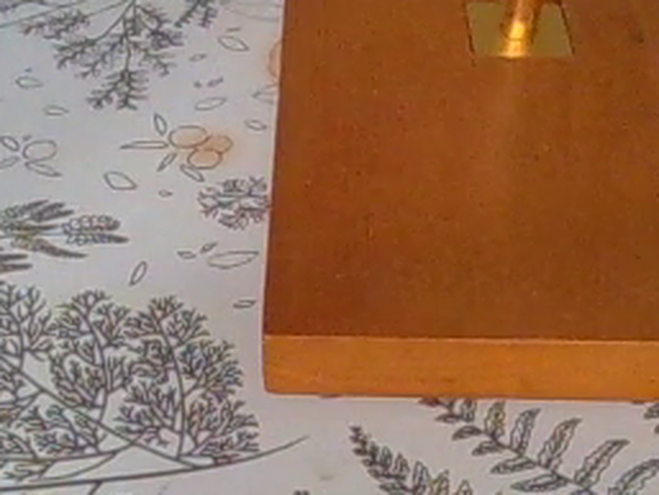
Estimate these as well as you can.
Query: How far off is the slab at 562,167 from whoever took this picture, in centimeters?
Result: 23
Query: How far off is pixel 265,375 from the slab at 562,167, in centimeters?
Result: 8
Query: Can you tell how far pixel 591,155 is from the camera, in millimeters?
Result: 228
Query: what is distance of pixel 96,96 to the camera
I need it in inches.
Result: 11
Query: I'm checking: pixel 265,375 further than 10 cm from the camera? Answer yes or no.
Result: yes
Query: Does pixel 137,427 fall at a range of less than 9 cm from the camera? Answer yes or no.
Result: no
